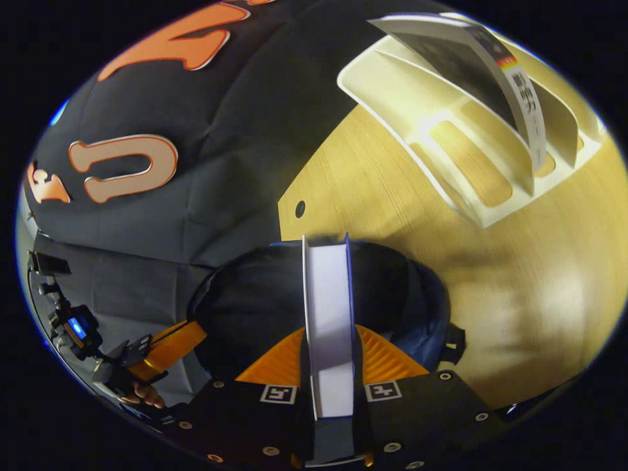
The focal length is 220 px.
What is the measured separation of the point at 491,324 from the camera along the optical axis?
189 mm

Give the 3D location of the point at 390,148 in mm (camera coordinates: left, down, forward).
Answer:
(-153, -199, 371)

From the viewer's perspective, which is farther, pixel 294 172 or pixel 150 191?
pixel 294 172

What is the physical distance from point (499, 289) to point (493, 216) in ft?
0.385

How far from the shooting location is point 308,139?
54.6 cm

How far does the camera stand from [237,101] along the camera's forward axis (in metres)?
0.345

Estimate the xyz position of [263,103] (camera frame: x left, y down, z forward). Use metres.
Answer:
(0.117, -0.339, 0.376)

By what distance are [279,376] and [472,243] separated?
11.90 inches

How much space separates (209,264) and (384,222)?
2.348ft

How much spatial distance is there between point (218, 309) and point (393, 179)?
0.376 meters

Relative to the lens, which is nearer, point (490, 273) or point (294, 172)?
point (490, 273)

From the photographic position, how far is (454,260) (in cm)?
26.1

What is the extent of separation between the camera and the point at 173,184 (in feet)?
1.589

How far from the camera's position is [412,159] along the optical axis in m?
0.329

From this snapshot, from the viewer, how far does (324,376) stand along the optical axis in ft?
0.376

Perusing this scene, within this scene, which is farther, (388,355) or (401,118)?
(401,118)

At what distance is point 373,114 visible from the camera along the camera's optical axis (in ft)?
0.659
